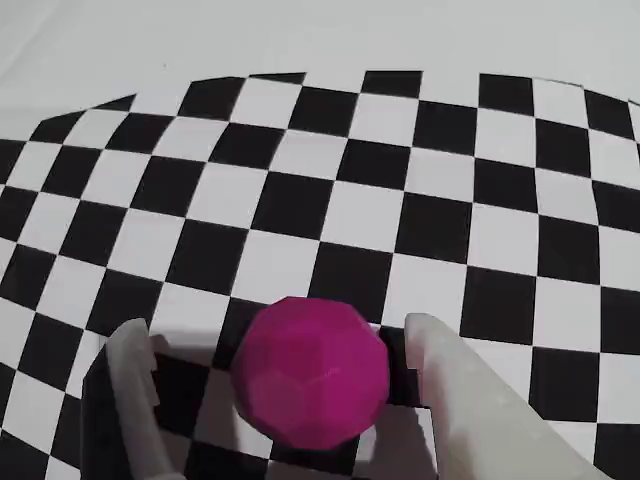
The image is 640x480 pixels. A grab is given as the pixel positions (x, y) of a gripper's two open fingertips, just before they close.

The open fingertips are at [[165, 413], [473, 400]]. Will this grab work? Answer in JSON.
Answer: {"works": true}

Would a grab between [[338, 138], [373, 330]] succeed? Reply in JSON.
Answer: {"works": false, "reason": "finger_hits_object"}

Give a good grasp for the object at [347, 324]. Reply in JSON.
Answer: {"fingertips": [[199, 418], [427, 353]]}

